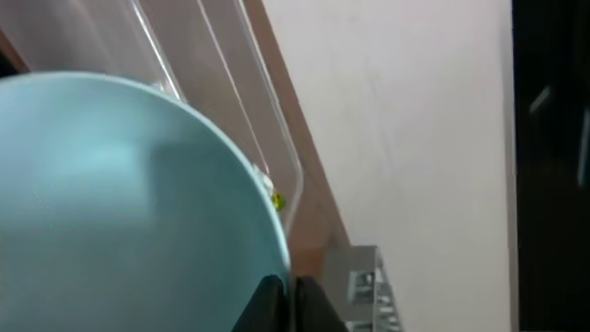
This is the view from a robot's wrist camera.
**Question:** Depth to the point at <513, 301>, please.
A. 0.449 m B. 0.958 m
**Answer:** B.

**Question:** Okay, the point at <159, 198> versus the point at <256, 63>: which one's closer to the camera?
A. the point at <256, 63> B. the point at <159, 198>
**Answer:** B.

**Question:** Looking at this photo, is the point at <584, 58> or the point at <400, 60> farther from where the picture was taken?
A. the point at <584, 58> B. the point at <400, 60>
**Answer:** A.

